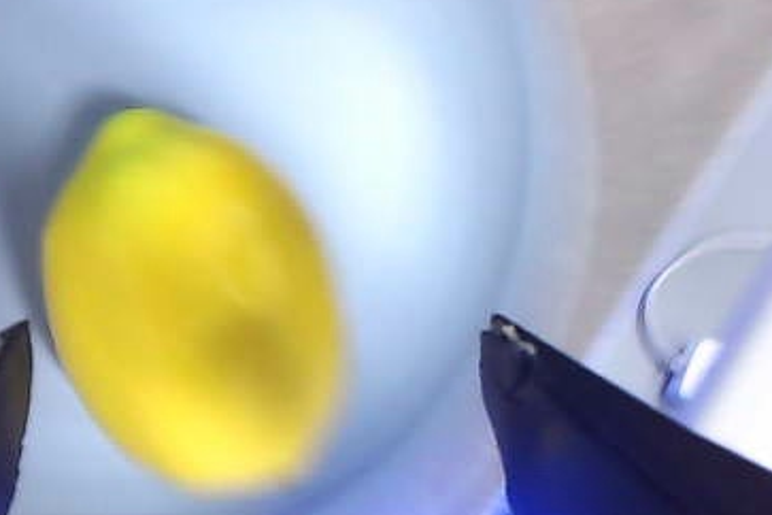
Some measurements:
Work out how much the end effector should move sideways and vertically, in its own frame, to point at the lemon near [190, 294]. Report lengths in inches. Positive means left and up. (0.6, -1.1)
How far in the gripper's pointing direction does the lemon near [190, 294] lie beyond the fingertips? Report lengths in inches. 2.6
